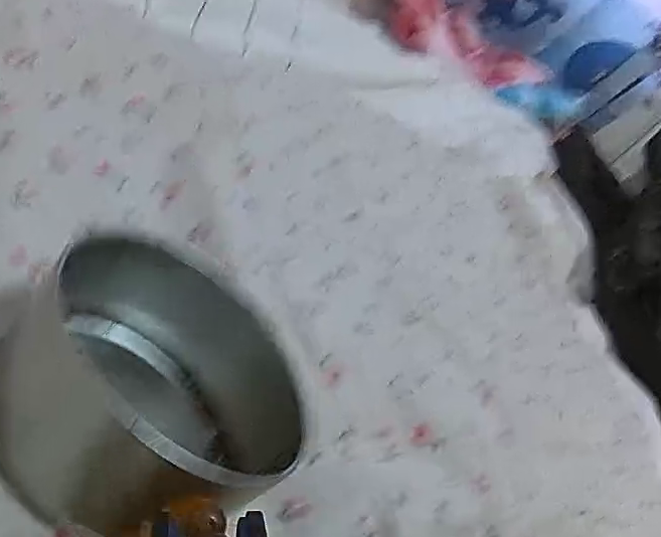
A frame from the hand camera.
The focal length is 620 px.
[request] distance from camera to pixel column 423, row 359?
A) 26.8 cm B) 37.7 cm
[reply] B
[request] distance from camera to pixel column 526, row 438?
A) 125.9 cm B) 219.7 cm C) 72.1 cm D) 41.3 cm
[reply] D
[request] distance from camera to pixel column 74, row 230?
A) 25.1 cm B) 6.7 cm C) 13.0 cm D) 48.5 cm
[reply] A
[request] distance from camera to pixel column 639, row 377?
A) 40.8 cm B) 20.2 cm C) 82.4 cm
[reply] C
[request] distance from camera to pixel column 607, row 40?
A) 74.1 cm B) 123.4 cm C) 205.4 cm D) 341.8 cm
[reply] B
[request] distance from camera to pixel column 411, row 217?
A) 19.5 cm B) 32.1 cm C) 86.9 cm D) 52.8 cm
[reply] D
